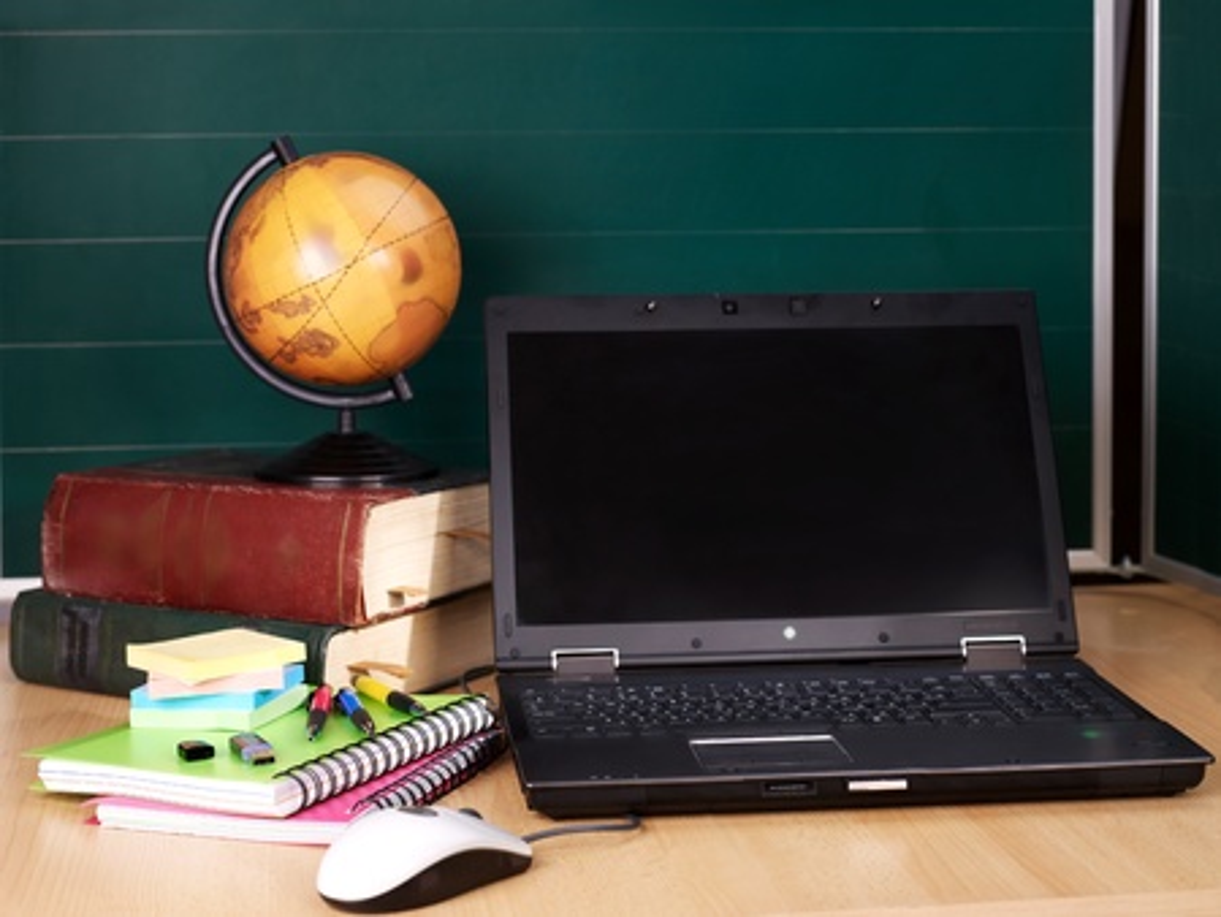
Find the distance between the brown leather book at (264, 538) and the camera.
1.84 m
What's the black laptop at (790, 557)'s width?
0.33 m
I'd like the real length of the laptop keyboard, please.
0.35 m
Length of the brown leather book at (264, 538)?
0.28 m
